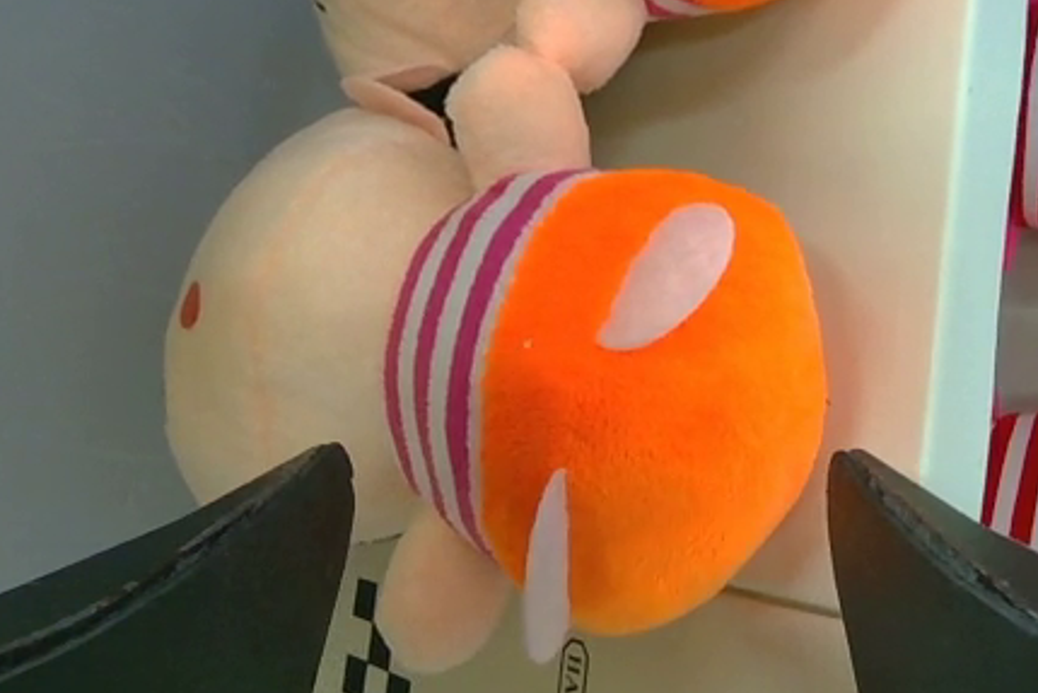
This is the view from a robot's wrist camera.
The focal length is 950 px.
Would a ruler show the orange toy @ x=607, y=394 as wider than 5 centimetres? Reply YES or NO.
YES
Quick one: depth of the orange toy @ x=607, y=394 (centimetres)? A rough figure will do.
15 centimetres
